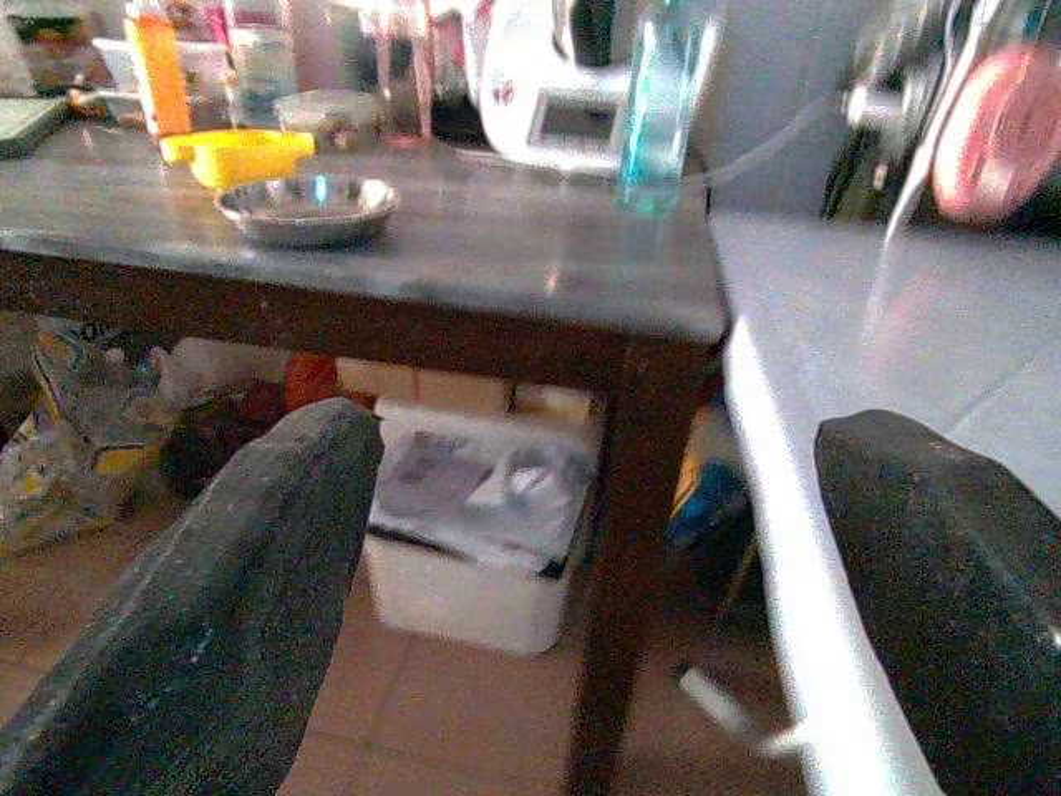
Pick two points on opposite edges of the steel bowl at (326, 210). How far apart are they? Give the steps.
Real span ≈ 14.1 cm
Opposite edges: (219, 210), (393, 210)
Apparent span = 393 - 219 = 174 px
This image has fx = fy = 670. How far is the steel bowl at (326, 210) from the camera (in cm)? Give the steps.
Depth = focal length * real span / apparent span = 670 * 14.1 / 174 = 54.3 cm
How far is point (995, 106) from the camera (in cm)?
58.6
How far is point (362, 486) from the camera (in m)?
0.09
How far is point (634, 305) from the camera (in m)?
0.49
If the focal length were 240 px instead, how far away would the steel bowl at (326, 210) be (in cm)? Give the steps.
Depth = focal length * real span / apparent span = 240 * 14.1 / 174 = 19.4 cm
